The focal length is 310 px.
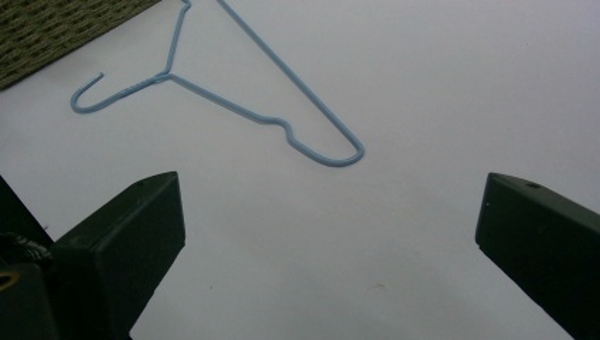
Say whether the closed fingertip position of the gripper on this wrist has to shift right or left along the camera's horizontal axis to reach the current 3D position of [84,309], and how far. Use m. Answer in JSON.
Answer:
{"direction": "left", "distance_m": 0.050}

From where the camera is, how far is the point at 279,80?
0.292 m

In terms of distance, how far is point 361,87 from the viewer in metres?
0.272

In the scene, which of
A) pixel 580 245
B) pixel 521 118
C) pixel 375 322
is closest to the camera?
pixel 580 245

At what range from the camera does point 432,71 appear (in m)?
0.272

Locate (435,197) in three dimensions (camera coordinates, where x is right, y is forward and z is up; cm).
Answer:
(9.0, 20.3, -1.8)

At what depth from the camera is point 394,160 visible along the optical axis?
0.224 metres

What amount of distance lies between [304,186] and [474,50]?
0.207m

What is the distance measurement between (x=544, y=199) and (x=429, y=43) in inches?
10.31

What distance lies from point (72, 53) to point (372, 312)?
43.0cm

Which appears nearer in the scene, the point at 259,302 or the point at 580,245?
the point at 580,245

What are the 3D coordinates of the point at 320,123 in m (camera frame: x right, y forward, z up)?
(0.017, 0.253, 0.037)

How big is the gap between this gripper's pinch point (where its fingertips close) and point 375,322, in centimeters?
9.8

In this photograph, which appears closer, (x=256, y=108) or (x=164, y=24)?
(x=256, y=108)

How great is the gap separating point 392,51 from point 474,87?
82mm

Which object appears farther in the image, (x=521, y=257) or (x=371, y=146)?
(x=371, y=146)

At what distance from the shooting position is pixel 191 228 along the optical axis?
0.698 ft

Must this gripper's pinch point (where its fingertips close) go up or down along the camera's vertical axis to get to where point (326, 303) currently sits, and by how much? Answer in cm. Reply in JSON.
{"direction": "down", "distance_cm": 7.0}

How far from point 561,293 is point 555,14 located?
342 mm

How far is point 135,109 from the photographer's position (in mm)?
293

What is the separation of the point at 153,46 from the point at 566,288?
403 mm

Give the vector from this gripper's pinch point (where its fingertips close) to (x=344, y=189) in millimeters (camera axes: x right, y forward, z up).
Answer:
(23, 103, -7)

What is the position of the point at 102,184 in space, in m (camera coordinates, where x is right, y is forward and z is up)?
(-0.158, 0.245, -0.012)

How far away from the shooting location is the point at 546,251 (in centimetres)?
7.3

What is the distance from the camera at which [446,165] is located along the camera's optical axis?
0.216 meters

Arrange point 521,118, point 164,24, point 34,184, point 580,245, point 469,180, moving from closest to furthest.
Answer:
point 580,245, point 469,180, point 521,118, point 34,184, point 164,24

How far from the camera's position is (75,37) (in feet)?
1.187
